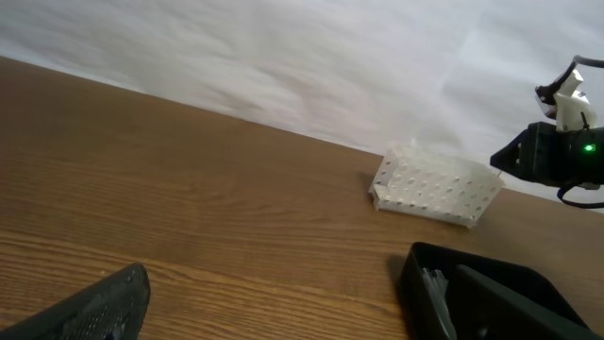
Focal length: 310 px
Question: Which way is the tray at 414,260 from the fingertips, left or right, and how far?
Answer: 4.6 in right

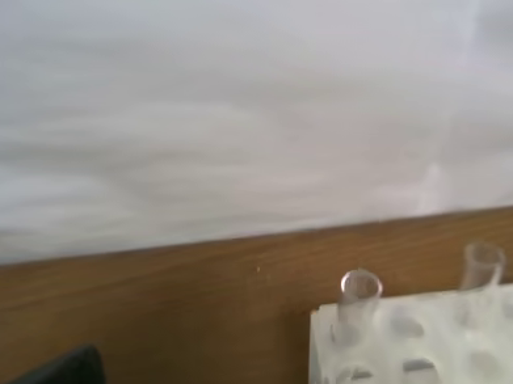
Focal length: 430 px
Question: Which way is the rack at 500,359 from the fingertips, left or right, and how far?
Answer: 3.3 in right

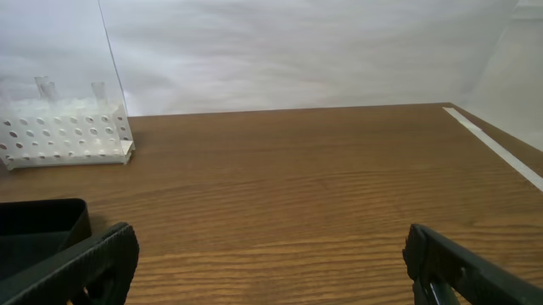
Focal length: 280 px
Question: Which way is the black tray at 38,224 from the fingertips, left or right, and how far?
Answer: 10.6 in left

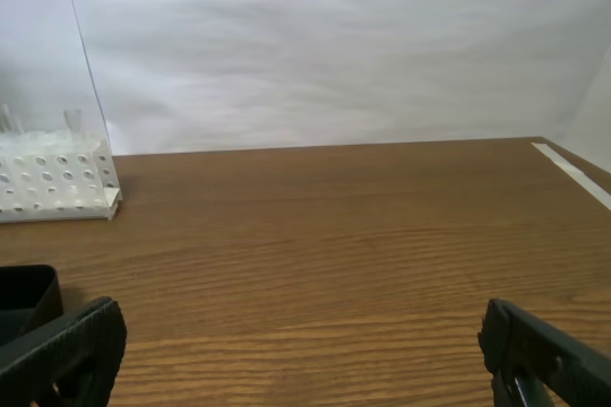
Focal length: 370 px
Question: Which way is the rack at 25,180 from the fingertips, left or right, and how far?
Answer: 12.2 in left

